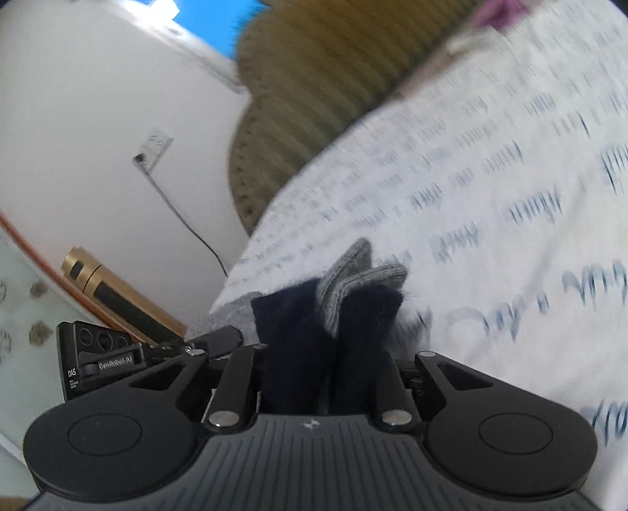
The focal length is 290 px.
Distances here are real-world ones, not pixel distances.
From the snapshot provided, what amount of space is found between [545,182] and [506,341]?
11.3 centimetres

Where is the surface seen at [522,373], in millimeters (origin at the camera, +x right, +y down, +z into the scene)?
(97, 50, 102)

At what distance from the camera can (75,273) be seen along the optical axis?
0.794m

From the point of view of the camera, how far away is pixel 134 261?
1.040m

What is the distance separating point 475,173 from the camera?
0.218m

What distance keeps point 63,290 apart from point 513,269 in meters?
1.588

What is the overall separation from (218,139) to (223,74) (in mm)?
257

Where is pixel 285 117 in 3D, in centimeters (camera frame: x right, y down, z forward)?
(-8.4, -49.5, 91.8)

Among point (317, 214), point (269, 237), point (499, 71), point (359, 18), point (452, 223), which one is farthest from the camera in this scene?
point (359, 18)

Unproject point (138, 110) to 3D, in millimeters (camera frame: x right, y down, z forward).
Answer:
(-657, -584, 876)

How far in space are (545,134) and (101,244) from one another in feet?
4.431

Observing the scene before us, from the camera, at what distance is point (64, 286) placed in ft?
3.419

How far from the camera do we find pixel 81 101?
2.643 feet

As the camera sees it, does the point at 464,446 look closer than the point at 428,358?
Yes

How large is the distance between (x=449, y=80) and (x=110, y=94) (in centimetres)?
118.4

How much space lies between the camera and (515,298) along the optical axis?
5.01 inches

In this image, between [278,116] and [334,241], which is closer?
[334,241]

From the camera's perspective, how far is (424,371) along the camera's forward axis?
0.079 m

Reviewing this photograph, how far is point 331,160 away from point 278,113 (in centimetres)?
40.7

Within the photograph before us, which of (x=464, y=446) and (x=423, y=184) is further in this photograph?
(x=423, y=184)

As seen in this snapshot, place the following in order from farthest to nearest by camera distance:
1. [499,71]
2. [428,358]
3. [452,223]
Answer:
1. [499,71]
2. [452,223]
3. [428,358]

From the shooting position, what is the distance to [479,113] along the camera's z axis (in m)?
0.265

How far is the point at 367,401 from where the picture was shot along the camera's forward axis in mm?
69
